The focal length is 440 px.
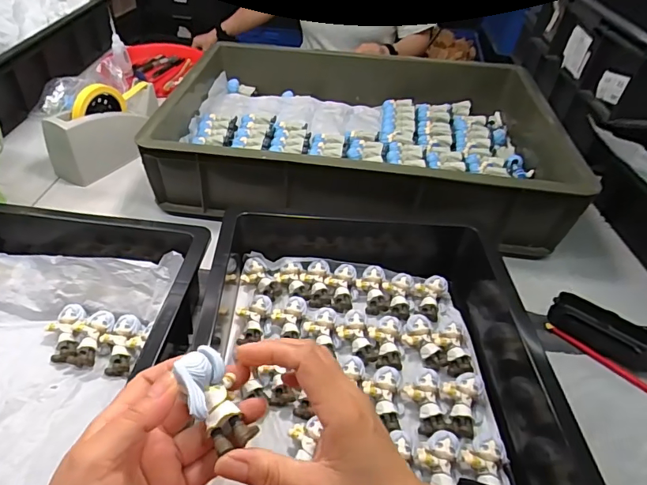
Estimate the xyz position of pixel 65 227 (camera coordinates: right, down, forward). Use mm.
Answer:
(-306, -18, 499)

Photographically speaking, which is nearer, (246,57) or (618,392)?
(618,392)

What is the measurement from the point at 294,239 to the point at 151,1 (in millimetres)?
1840

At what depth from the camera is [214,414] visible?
0.786 feet

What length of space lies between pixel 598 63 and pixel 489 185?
30.1cm

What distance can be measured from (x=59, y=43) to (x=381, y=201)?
2.321 ft

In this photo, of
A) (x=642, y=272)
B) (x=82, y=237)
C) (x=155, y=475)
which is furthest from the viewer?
(x=642, y=272)

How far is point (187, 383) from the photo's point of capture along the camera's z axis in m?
0.24

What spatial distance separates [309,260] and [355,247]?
73 millimetres

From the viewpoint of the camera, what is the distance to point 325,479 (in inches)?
9.27

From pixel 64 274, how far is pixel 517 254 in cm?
55.3

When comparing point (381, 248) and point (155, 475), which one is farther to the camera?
point (381, 248)

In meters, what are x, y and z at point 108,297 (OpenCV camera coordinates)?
(-0.232, 0.059, 0.457)

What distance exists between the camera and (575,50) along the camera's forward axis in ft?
2.44

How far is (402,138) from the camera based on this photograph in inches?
28.27

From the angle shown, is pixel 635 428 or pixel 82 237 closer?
pixel 635 428

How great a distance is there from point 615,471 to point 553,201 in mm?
289

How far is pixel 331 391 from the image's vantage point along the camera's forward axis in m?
0.25

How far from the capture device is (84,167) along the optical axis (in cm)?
62.3

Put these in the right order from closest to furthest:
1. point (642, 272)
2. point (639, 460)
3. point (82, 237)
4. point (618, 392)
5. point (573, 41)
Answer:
point (639, 460)
point (618, 392)
point (82, 237)
point (642, 272)
point (573, 41)

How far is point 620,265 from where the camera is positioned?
57.5cm

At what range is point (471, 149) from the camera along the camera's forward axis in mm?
708

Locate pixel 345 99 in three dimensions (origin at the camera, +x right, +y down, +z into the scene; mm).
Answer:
(40, -271, 845)
